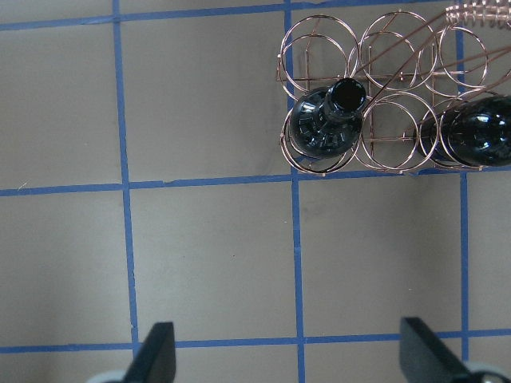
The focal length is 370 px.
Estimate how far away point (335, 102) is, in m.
0.27
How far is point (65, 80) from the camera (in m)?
0.53
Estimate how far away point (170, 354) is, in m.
0.14
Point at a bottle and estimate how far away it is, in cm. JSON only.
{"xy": [341, 100], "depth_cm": 26.9}
